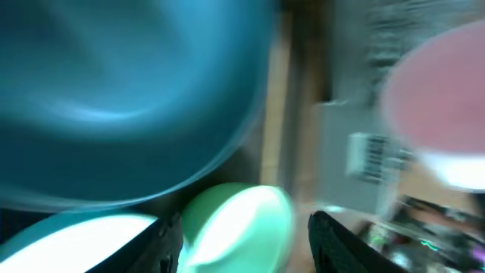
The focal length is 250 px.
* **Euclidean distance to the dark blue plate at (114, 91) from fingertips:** 12.8 centimetres
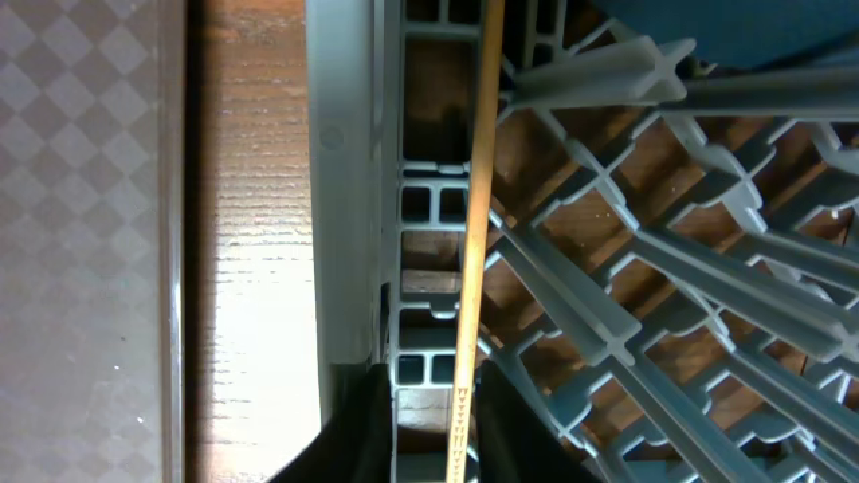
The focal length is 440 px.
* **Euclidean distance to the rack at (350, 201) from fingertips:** 4.8 centimetres
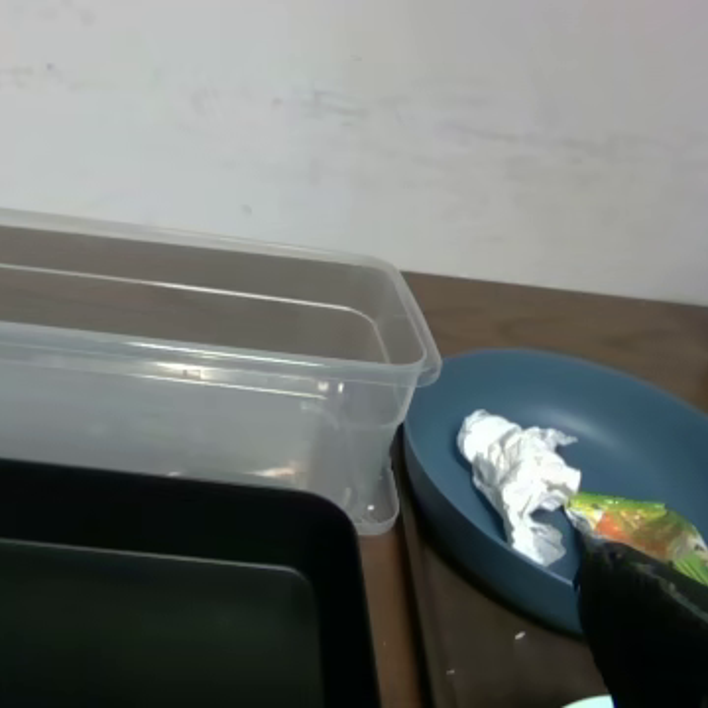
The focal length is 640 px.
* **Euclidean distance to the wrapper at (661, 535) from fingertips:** 29.7 centimetres
